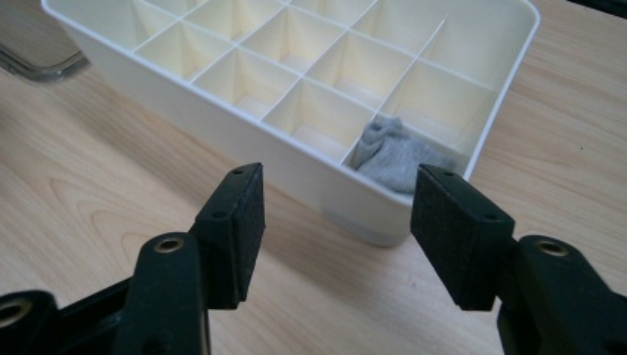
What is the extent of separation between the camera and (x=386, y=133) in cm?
19.8

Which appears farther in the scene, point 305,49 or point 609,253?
point 305,49

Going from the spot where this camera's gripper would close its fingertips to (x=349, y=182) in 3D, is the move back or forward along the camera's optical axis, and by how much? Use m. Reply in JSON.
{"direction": "forward", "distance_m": 0.039}

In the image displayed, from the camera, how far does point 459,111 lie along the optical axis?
0.246 m

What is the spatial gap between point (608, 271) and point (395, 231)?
0.500ft

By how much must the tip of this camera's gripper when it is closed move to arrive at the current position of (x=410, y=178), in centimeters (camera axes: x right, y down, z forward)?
(5.0, -0.6, 8.2)

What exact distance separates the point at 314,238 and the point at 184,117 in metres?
0.119

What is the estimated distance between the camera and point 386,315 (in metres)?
0.188

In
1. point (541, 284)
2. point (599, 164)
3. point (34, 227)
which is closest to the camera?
point (541, 284)

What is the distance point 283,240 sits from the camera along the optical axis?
0.688ft

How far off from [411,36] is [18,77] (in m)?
0.344

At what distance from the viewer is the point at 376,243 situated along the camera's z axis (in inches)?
7.97

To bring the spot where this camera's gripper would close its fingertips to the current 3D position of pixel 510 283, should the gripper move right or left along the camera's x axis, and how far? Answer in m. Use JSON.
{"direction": "right", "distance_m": 0.034}

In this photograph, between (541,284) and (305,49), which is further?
(305,49)

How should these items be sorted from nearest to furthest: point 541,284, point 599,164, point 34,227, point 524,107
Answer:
point 541,284 < point 34,227 < point 599,164 < point 524,107

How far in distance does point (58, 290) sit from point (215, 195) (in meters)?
0.179

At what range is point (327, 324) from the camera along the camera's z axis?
185mm

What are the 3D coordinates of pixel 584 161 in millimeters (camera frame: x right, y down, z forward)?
(212, -12, 249)

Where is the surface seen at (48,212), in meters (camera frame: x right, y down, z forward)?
(-0.180, 0.024, 0.217)

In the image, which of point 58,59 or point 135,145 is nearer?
point 135,145

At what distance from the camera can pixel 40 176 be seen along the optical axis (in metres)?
0.230

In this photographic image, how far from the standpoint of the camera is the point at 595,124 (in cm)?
26.9

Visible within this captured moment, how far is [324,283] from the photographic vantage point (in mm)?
197

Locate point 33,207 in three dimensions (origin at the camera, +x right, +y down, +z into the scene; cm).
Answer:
(-19.1, 2.1, 21.8)

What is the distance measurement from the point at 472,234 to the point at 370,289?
0.136 meters

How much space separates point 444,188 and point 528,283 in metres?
0.030

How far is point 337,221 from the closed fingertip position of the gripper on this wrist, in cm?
9.5
